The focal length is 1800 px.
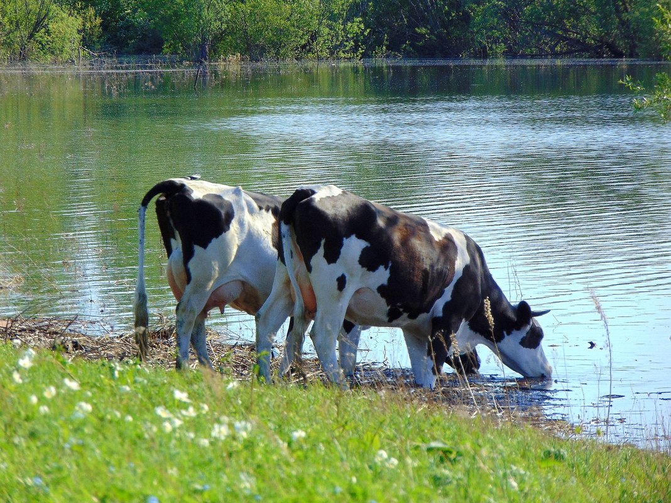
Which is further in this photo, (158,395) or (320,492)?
(158,395)

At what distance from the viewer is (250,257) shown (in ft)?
55.2

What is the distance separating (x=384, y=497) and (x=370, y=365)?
1049cm

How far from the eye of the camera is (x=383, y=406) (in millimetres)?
11617

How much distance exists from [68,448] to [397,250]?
8.75m

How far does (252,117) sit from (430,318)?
54.6m

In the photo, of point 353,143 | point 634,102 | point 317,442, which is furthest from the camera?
point 353,143

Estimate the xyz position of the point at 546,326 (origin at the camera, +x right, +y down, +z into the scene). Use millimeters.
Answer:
(2413, 860, 20578)

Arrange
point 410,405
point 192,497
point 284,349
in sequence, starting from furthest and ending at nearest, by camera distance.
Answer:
point 284,349 > point 410,405 > point 192,497

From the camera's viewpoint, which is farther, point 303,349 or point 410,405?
point 303,349

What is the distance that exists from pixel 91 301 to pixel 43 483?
1451 centimetres

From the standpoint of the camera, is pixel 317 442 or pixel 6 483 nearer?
pixel 6 483

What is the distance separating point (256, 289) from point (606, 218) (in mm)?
15813

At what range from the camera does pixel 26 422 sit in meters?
8.23

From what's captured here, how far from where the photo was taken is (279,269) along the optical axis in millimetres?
16312

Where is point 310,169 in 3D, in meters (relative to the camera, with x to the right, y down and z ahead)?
(-0.59, -1.93, 42.72)

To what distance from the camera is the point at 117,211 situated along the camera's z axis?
32.2 meters

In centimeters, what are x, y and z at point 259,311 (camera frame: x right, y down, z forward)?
(-68, 54, 1630)

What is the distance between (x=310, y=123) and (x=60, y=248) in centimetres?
4062

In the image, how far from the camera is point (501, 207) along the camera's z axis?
33.8 m

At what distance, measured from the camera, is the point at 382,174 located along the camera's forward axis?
4194cm

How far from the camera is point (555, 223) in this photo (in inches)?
1227

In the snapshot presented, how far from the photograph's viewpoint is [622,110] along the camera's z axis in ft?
240
